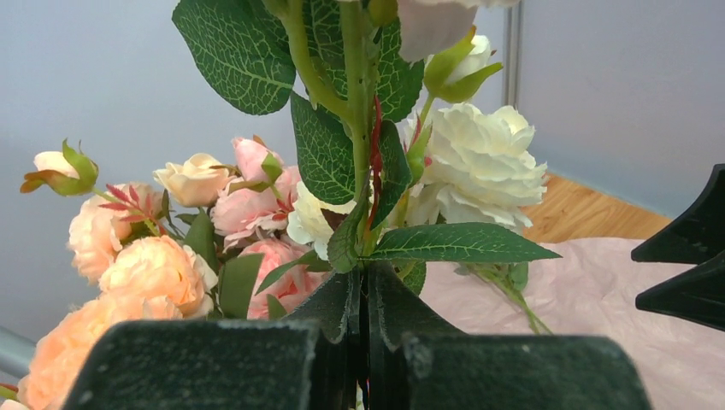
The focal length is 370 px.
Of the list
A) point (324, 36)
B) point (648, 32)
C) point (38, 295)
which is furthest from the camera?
point (648, 32)

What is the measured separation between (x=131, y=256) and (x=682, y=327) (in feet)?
2.295

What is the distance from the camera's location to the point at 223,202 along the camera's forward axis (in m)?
0.242

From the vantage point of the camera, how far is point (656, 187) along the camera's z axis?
0.763 m

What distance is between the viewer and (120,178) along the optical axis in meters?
0.522

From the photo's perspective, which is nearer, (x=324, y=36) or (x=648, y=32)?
(x=324, y=36)

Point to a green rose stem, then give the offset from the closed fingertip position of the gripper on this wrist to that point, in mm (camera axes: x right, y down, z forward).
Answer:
(356, 111), offset (-2, -44, -49)

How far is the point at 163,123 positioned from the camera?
0.526 metres

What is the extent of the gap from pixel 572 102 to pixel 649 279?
0.424 m

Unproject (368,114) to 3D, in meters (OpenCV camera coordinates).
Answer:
(0.000, -0.026, 0.103)

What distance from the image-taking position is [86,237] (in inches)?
9.36

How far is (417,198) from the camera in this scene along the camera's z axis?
16.6 cm

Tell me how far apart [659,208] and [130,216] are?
0.946m

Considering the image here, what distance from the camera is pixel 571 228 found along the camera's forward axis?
2.416ft

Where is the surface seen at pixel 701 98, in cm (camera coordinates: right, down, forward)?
(57.5, -19.0, 63.2)

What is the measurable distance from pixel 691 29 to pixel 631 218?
13.31 inches

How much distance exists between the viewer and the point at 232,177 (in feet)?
0.895

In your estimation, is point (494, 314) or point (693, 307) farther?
point (494, 314)
